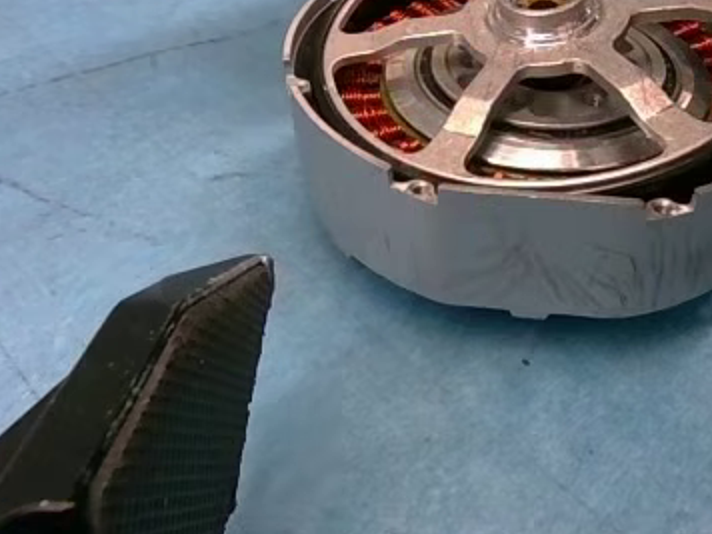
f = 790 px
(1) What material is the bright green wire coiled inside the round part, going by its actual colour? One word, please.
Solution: Copper
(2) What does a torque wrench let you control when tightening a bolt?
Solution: How tightly it's turned
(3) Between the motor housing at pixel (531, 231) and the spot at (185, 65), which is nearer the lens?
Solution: motor housing at pixel (531, 231)
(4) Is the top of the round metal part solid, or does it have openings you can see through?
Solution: Open between the spokes
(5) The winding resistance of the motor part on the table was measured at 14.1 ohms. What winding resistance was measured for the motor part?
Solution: The winding resistance was measured at 14.1 ohms.
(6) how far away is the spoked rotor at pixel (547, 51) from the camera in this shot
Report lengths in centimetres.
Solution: 12.3
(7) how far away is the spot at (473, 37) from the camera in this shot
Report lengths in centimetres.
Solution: 13.0
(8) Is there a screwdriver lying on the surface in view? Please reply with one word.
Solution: No
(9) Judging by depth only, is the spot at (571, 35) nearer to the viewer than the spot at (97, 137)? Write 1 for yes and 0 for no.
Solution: 1
